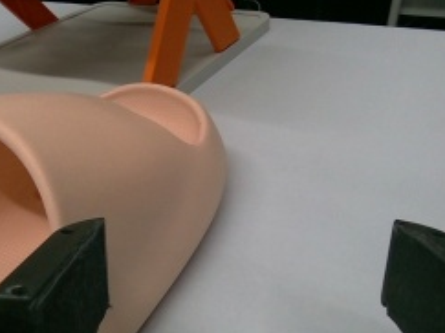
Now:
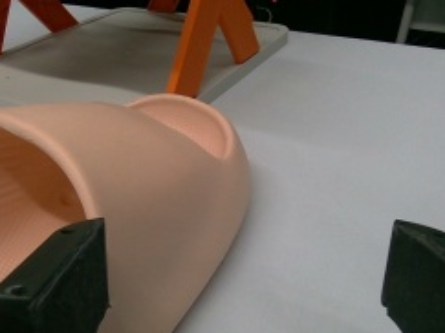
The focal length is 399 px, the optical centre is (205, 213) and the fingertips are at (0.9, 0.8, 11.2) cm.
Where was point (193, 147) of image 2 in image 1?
[165, 134]
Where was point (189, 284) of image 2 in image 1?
[162, 272]
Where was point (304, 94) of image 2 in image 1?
[285, 79]
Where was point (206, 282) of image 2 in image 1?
[180, 270]
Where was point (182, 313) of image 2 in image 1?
[157, 300]
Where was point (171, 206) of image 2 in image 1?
[139, 194]
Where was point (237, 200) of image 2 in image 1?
[212, 186]
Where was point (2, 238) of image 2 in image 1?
out of view
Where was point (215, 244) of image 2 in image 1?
[188, 231]
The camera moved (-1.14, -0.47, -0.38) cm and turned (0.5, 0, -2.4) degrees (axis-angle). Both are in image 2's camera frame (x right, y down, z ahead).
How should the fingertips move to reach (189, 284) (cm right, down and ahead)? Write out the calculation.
Match in image 1: (162, 272)
Lens distortion: small
Corrected for the turn = (162, 272) rotated by (-0.5, 0, 2.4) degrees = (159, 274)
Shift in x = 159 − 189 = -30 px
Pixels from centre = 159 − 205 = -46 px
Depth = (focal length × move right − pixels from centre × move ahead) ÷ shift = (399 × (-1.14) − (-46) × (-0.38)) ÷ (-30) = (-454.86 − 17.48) ÷ (-30) = -472.34 ÷ (-30) = 15.7 cm
Right of the camera = (x − centre x) × depth ÷ focal length = (189 − 205) × 15.7 ÷ 399 = -0.6 cm
Down from the camera = (y − centre y) × depth ÷ focal length = (284 − 213) × 15.7 ÷ 399 = 2.8 cm
Offset = (right, down, depth) − fingertips = (-0.6, 2.8, 15.7) − (0.9, 0.8, 11.2) = (-1.5, 2.0, 4.5) cm
If I closed now, would that point be between the fingertips? no
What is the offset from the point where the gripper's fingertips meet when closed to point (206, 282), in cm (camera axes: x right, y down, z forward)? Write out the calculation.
Match in image 1: (180, 270)
Lens distortion: small
Corrected for the turn = (180, 270) rotated by (-0.5, 0, 2.4) degrees = (178, 272)
Shift in x = 178 − 206 = -28 px
Pixels from centre = 178 − 205 = -27 px
Depth = (focal length × move right − pixels from centre × move ahead) ÷ shift = (399 × (-1.14) − (-27) × (-0.38)) ÷ (-28) = (-454.86 − 10.26) ÷ (-28) = -465.12 ÷ (-28) = 16.6 cm
Right of the camera = (x − centre x) × depth ÷ focal length = (206 − 205) × 16.6 ÷ 399 = 0.0 cm
Down from the camera = (y − centre y) × depth ÷ focal length = (282 − 213) × 16.6 ÷ 399 = 2.9 cm
Offset = (right, down, depth) − fingertips = (0.0, 2.9, 16.6) − (0.9, 0.8, 11.2) = (-0.9, 2.1, 5.4) cm
If I closed now, would that point be between the fingertips? no
